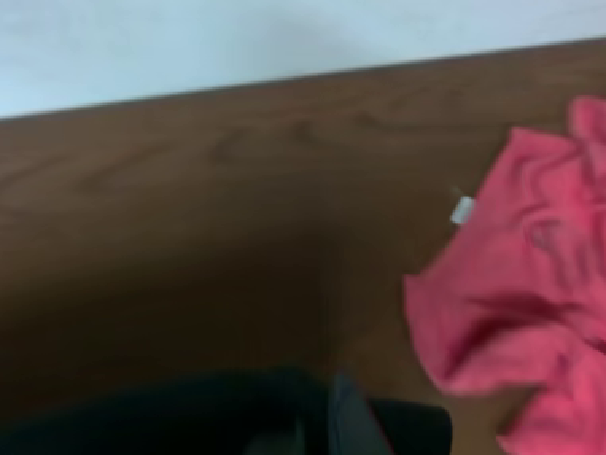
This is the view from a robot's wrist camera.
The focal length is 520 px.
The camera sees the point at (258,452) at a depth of 6.5cm.
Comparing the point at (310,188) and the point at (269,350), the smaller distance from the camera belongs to the point at (269,350).
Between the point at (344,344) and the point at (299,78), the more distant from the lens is the point at (299,78).
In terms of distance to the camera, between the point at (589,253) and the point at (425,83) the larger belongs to the point at (425,83).
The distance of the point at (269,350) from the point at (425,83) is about 34.7cm.
